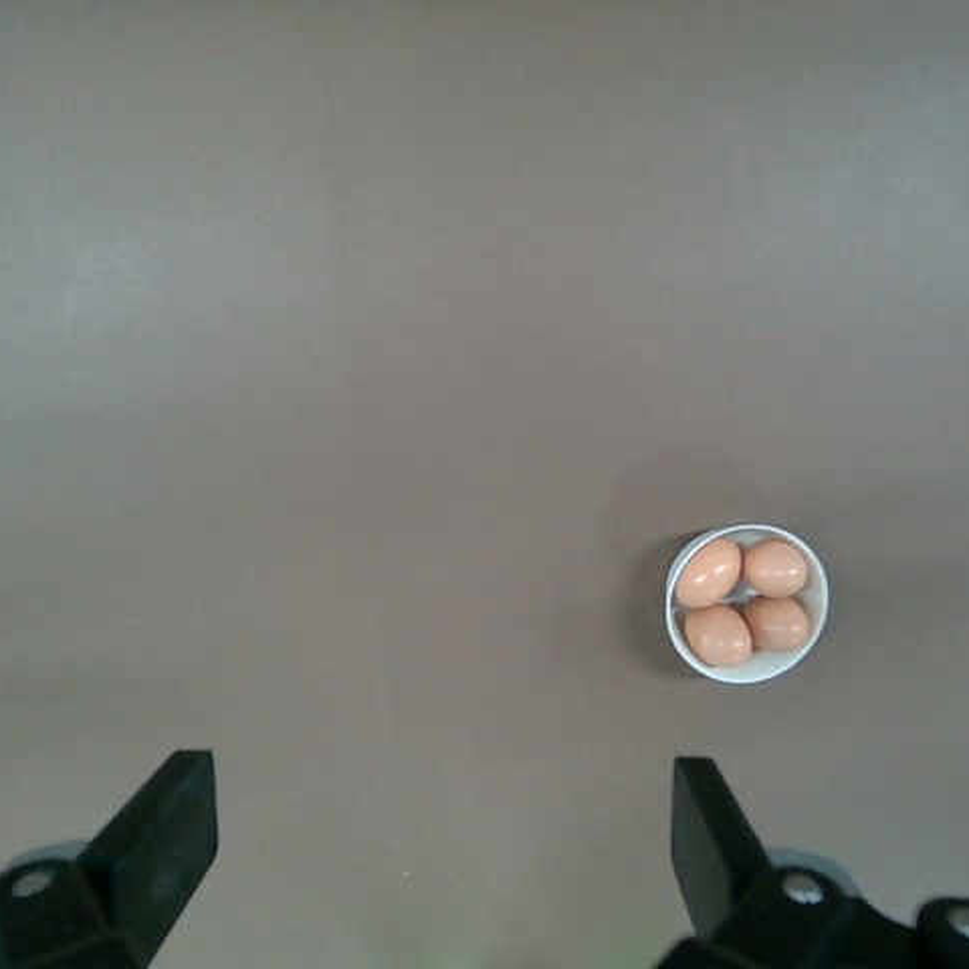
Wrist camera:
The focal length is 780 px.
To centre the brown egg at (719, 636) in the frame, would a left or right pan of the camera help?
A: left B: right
B: right
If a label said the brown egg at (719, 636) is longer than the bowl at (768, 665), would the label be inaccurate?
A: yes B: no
A: yes
